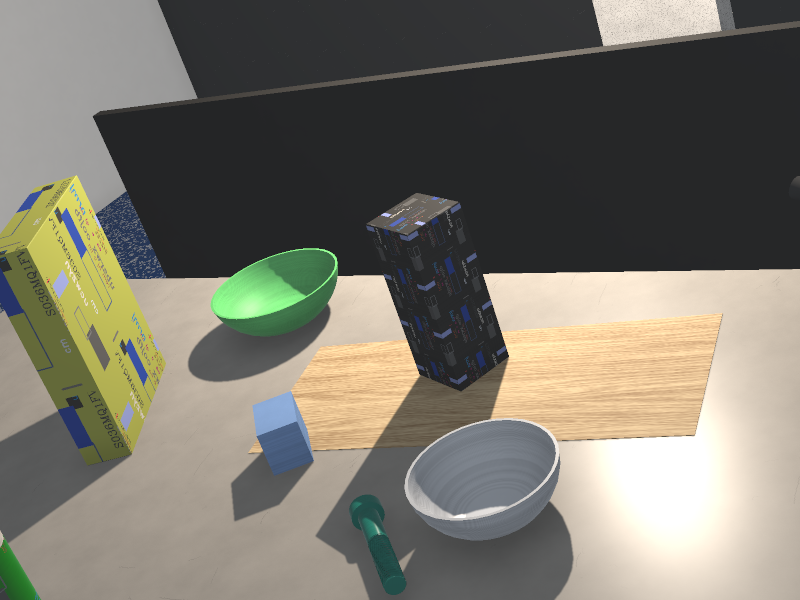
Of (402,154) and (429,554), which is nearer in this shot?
(429,554)

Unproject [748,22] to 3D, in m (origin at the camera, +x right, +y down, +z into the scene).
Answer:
(0.999, -0.796, 3.468)

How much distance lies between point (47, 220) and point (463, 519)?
0.60m

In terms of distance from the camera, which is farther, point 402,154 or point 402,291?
point 402,154

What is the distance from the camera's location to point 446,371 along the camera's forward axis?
1270 millimetres

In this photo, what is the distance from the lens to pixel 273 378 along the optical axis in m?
1.43

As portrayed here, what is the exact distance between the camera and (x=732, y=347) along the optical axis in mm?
1187

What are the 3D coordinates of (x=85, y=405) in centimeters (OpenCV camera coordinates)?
(-34.9, 11.7, 134.2)

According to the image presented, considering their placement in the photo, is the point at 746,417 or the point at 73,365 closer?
the point at 746,417

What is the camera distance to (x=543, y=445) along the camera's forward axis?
108.2 centimetres

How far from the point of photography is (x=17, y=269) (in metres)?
1.26

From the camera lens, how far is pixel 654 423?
3.670 feet

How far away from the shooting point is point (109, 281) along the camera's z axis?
1.44 m

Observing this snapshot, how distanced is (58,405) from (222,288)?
29.8 cm

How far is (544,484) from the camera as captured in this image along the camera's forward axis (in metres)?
1.01

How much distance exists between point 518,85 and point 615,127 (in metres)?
0.14

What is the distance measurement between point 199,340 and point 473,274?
0.48 m
